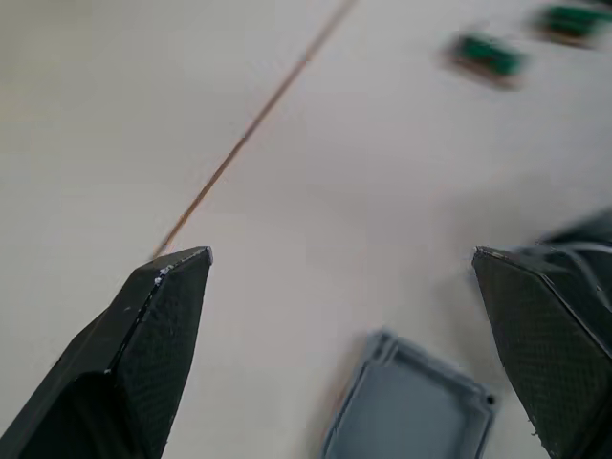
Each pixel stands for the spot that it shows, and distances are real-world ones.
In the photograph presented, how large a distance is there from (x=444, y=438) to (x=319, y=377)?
0.217ft

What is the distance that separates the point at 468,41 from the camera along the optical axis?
0.26 meters

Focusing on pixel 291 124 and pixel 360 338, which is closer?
pixel 360 338

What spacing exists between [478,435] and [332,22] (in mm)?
270

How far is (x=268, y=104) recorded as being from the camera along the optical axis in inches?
9.53

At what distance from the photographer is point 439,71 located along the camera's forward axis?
0.26 metres

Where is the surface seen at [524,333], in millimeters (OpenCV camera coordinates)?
(46, 22, 78)

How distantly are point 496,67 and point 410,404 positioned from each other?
219mm

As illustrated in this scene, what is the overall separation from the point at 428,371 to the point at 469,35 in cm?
22.7

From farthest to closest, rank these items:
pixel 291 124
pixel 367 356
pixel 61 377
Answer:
pixel 291 124, pixel 367 356, pixel 61 377

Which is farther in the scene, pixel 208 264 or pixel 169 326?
pixel 208 264

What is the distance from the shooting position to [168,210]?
8.40 inches

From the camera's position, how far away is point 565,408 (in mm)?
65

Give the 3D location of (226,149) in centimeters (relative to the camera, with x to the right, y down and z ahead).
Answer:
(-4.8, -4.7, 23.0)

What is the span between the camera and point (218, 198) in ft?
0.72

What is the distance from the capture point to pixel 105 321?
63 millimetres

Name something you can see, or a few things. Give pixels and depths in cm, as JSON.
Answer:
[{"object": "lid", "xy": [411, 410], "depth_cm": 17.9}]

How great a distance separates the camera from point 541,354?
0.235ft
